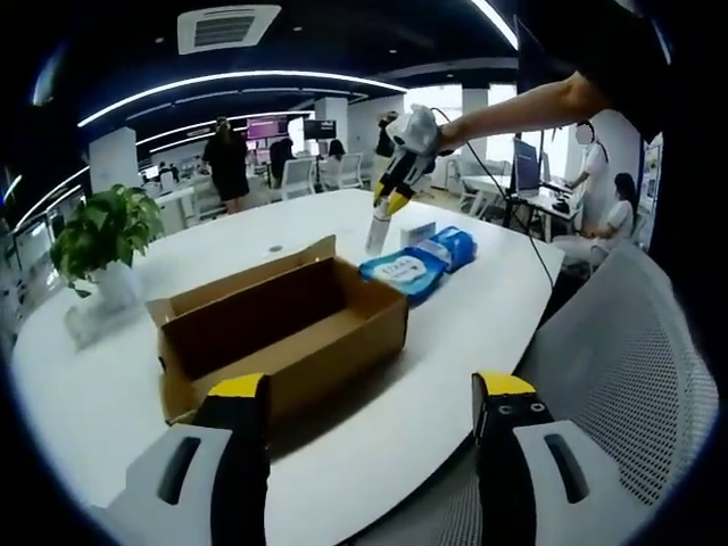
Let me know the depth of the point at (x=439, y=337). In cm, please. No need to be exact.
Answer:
34
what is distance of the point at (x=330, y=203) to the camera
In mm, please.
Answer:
1056
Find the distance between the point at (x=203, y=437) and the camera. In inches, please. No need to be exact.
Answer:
2
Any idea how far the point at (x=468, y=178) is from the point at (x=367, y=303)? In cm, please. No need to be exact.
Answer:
235
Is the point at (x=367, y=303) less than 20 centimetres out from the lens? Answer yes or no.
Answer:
No
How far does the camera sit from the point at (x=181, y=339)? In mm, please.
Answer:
230
